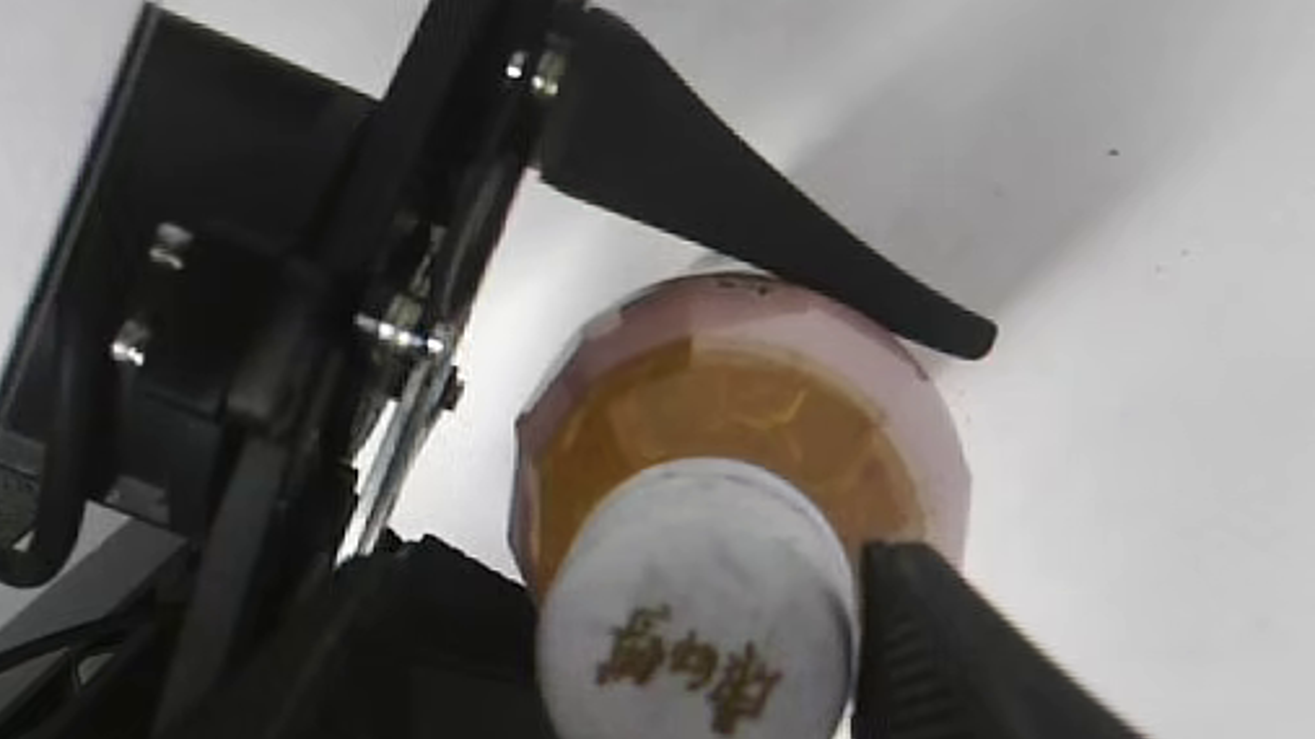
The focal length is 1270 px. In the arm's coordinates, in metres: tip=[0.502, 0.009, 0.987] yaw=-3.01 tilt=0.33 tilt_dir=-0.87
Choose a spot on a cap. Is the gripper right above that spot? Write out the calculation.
Cap: at (698, 631)
Spot straight below the gripper: (634, 646)
Error right in the image ≈ 0.006 m
Error up in the image ≈ 0.003 m
Image right, in the arm's axes = (cos(yaw), sin(yaw)) = (cos(-3.01), sin(-3.01)) = (-0.991, -0.131)
Image up, in the arm's axes = (-sin(yaw), cos(yaw)) = (0.131, -0.991)
Move = error right × image right + error up × image up = 0.006 × (-0.991, -0.131) + 0.003 × (0.131, -0.991) = (-0.006, -0.004) m
Goal = tip + move = (0.502, 0.009) + (-0.006, -0.004) = (0.496, 0.005) m
Length of the move = √((-0.006)² + (-0.004)²) = 0.007 m
Lined up (within 0.02 m)? 0.007 < 0.02, so yes
